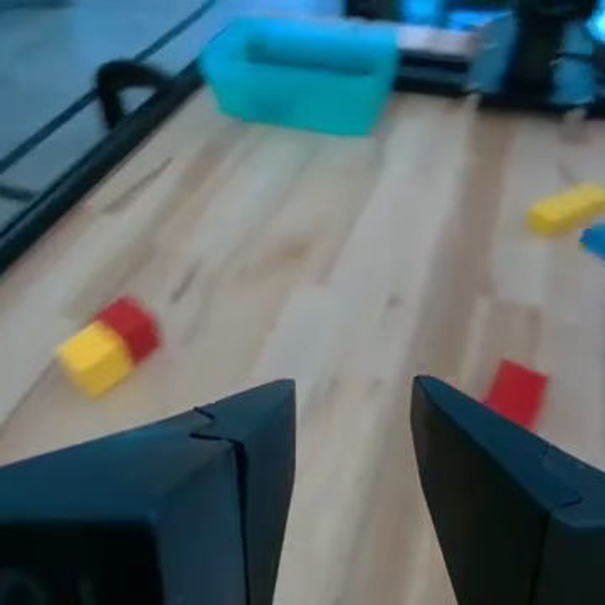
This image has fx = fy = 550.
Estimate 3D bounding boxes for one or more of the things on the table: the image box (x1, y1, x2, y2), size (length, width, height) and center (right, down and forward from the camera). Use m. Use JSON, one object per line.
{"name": "yellow block", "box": [57, 321, 133, 397], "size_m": [0.037, 0.030, 0.029], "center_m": [-0.133, 0.039, 0.352]}
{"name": "red block", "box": [96, 296, 160, 363], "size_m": [0.033, 0.024, 0.029], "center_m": [-0.116, 0.020, 0.370]}

